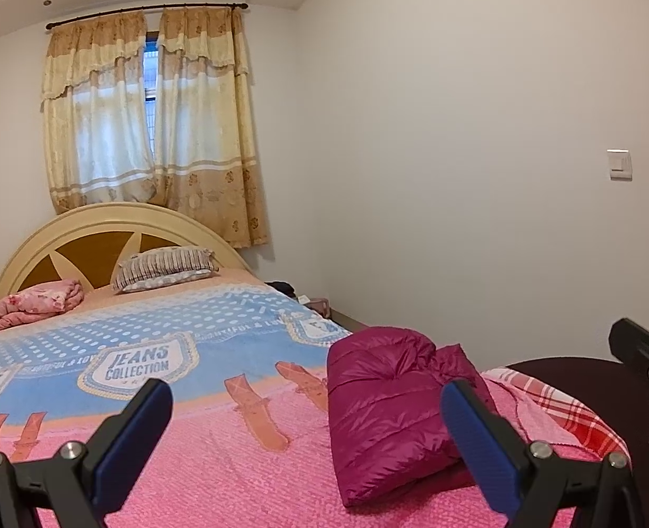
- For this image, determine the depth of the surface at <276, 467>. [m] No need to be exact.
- About 0.35m from the camera.
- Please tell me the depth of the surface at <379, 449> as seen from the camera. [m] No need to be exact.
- I'd say 0.31m.
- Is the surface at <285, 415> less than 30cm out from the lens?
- Nope.
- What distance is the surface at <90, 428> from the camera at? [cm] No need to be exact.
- It's about 40cm away.
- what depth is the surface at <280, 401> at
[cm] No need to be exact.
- Roughly 51cm.
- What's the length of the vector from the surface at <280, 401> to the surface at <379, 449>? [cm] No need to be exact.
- Roughly 24cm in a straight line.
